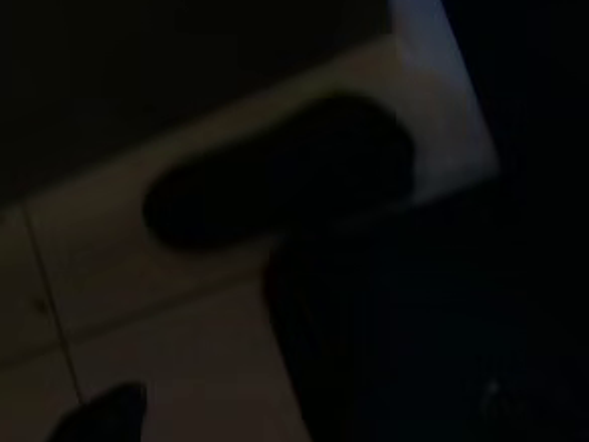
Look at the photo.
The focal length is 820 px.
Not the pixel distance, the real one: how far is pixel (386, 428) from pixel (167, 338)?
19.3 centimeters
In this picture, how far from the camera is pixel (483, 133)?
63.5 centimeters
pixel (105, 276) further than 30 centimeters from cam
yes
